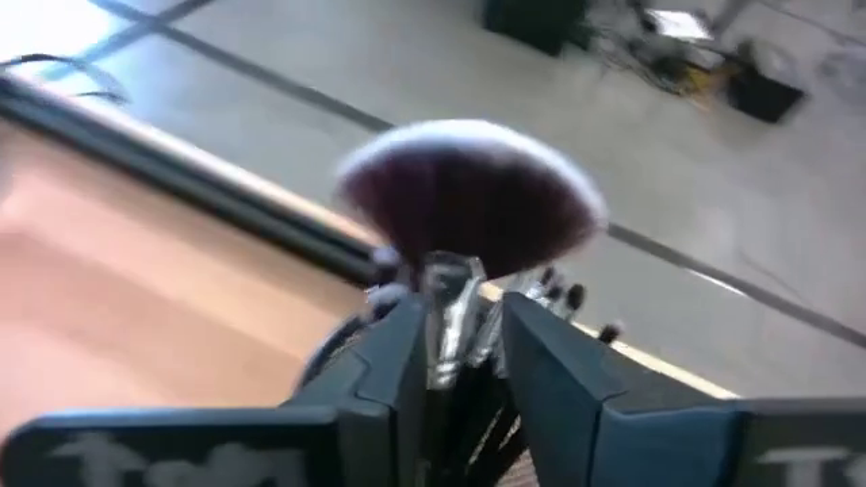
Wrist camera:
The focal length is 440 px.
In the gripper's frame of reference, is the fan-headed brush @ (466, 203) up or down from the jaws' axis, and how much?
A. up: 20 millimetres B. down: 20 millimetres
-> A
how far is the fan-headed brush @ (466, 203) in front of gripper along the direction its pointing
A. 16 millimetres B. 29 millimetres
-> B
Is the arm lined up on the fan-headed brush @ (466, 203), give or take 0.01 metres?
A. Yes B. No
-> B
